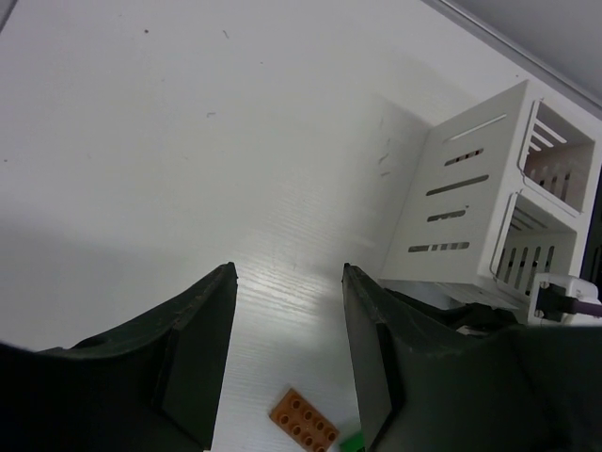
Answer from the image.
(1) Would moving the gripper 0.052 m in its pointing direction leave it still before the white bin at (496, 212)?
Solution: Yes
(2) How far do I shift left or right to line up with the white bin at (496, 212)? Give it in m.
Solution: Right 0.156 m
